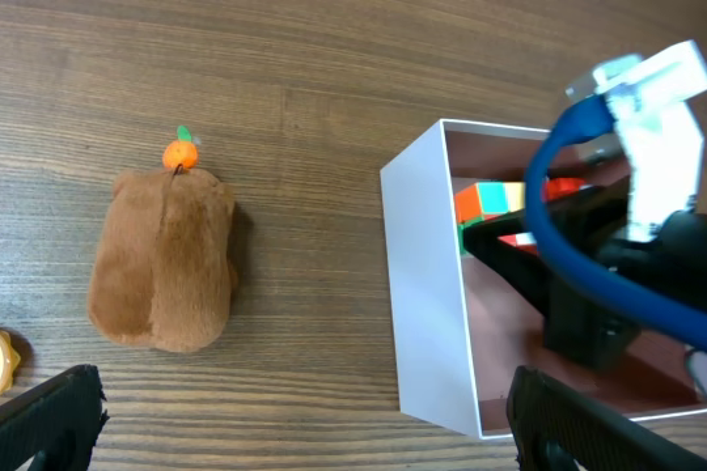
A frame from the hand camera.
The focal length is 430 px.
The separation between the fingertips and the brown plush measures 13 cm.
